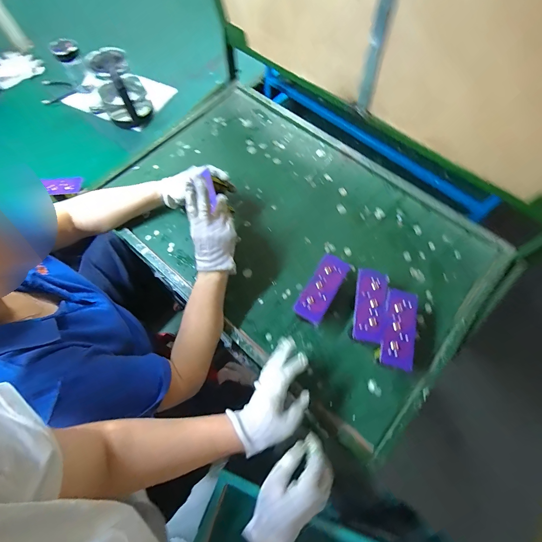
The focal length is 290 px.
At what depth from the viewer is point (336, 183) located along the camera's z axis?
27.77 inches

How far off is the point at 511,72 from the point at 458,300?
15.61 inches

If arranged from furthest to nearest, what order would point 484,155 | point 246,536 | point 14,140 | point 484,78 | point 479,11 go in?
point 14,140, point 484,155, point 484,78, point 479,11, point 246,536

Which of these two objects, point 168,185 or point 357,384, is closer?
point 357,384

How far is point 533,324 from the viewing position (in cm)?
174.0

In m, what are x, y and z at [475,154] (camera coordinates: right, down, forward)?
(0.386, -0.220, 0.544)

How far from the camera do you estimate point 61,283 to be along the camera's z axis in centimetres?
53.0

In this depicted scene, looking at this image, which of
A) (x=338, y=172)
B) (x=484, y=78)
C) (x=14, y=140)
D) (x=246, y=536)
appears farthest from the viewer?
(x=14, y=140)

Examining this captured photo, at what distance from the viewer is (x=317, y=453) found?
39.9 centimetres

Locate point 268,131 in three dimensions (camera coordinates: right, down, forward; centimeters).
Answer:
(-0.7, -38.3, 78.9)

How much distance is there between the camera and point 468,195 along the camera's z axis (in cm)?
78.8

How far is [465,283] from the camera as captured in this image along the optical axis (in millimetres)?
607

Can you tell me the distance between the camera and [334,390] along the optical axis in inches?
20.82

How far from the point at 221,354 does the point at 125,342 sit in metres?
0.67

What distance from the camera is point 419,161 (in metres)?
0.82

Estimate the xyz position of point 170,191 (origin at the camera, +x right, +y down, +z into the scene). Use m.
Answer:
(-0.223, -0.176, 0.636)

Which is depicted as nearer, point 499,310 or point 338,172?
point 338,172

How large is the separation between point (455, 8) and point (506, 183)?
0.980 feet

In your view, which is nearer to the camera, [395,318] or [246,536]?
[246,536]

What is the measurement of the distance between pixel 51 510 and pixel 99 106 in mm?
1109

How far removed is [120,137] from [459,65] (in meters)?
0.99

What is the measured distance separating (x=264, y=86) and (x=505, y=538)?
189.0 centimetres

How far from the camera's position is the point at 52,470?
0.23m
